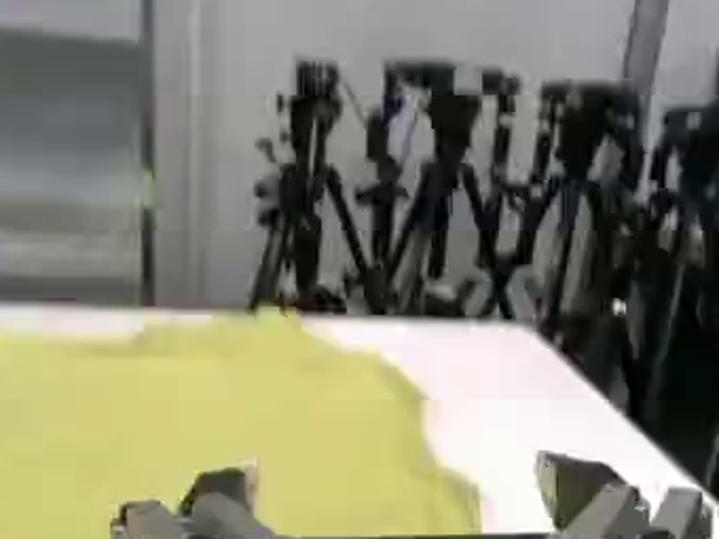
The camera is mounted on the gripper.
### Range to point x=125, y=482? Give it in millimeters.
432 mm

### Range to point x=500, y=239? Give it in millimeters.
1558 mm

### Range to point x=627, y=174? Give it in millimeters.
1267 mm

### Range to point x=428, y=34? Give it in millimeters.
1700 mm

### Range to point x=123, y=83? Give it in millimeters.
1451 mm

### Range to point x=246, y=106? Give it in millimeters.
1644 mm

